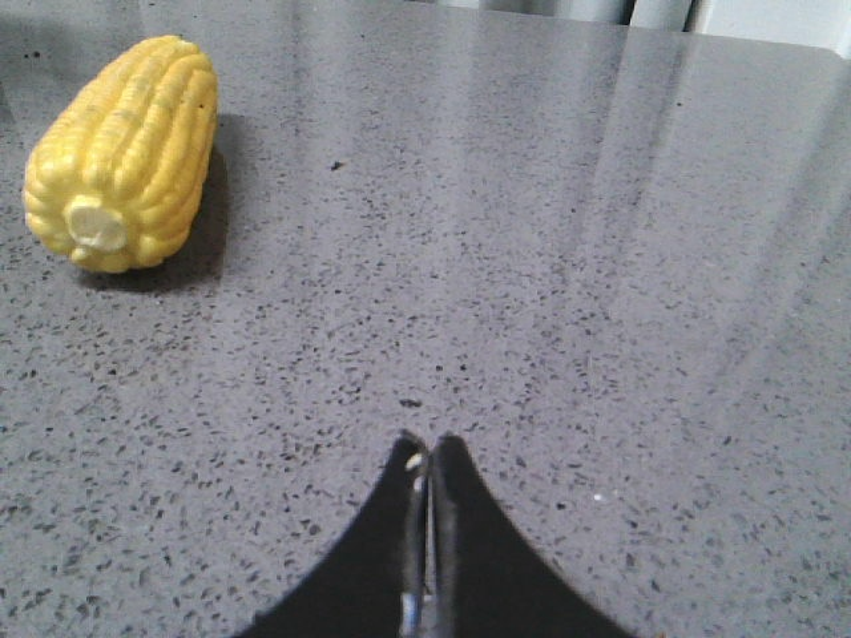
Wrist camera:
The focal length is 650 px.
Give the end-effector-frame move to the corn, all three parts. [cm] Round it. -> left: 9 cm, up: 4 cm, forward: 11 cm
